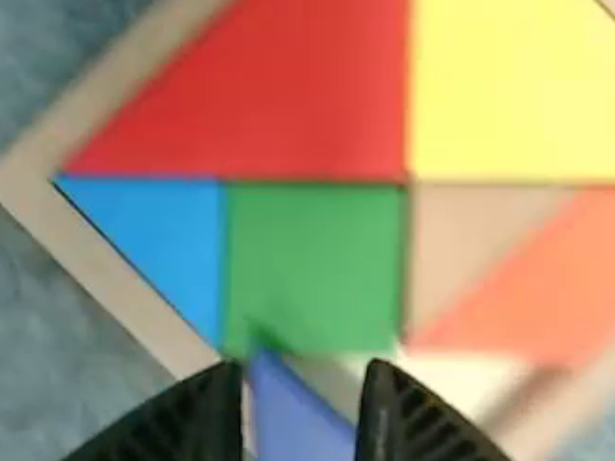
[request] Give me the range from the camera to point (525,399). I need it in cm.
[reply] 17.6 cm
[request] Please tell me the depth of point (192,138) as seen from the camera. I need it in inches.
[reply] 6.6 in
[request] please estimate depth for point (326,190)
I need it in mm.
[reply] 171 mm
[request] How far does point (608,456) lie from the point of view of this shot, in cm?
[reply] 18.1 cm
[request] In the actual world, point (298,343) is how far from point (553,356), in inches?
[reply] 2.0 in
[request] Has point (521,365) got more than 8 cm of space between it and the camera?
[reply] yes
